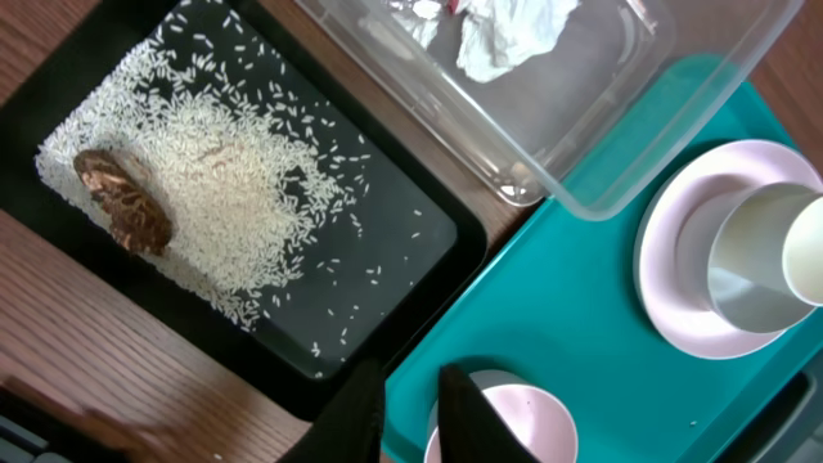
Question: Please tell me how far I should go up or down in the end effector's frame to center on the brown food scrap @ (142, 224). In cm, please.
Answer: down 3.8

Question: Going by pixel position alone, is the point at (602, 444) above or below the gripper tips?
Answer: below

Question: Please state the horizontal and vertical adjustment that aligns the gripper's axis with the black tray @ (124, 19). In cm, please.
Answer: left 18.0, up 7.8

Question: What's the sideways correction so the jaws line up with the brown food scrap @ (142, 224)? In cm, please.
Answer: left 17.1

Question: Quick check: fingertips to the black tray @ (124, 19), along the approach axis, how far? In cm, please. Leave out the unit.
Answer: 21.9

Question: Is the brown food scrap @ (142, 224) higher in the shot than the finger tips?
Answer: yes

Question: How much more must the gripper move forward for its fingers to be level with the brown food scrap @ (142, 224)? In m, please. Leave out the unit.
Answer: 0.166

